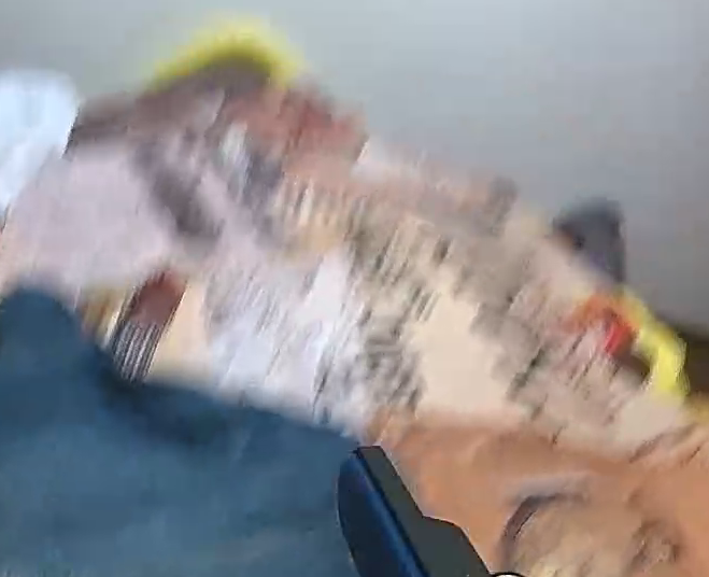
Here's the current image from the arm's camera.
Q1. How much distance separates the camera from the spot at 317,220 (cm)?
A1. Close to 79 centimeters.

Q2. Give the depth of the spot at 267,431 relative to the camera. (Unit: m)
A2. The depth is 0.41 meters.

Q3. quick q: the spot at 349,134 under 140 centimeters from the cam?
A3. yes

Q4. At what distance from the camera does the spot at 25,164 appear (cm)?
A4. Close to 73 centimeters.

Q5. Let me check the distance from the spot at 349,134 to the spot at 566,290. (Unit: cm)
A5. roughly 38 centimeters

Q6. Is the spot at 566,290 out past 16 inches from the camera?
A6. yes

